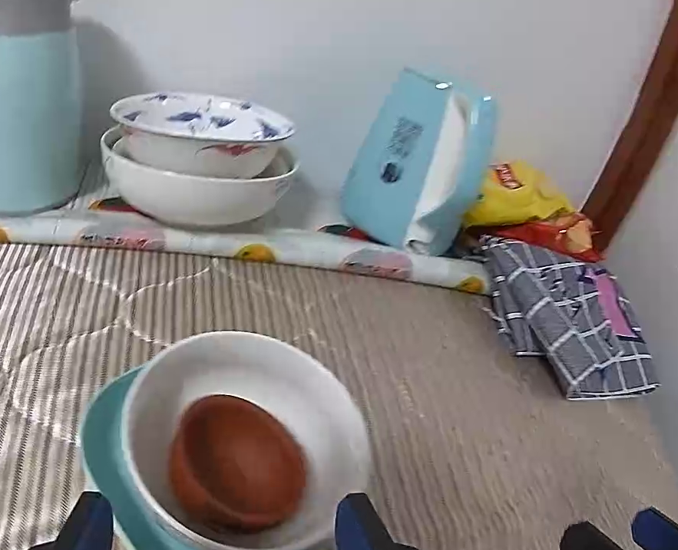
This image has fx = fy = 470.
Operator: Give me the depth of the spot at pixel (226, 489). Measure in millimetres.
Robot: Approximately 198 millimetres.
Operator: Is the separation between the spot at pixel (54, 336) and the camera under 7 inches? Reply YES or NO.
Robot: NO.
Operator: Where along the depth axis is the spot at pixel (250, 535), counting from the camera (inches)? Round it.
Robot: Approximately 7 inches.
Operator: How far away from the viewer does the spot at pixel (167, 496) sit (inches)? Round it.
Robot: Approximately 7 inches.
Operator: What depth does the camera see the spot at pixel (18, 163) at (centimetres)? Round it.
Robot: Approximately 36 centimetres.
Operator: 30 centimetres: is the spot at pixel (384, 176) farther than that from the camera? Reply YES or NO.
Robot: YES.
